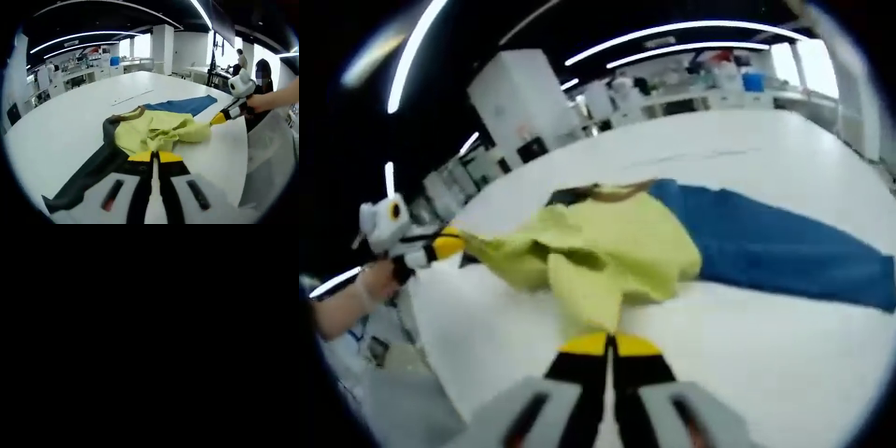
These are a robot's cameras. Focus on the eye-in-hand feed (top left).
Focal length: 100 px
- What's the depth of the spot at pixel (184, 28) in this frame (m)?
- 3.593 metres
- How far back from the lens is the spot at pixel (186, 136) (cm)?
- 24.8 centimetres
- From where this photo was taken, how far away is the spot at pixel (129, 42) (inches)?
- 214.8 inches
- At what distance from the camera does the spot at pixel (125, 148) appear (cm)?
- 23.2 centimetres
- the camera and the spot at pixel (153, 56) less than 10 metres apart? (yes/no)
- yes
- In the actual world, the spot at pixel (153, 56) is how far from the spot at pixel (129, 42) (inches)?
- 112.4 inches
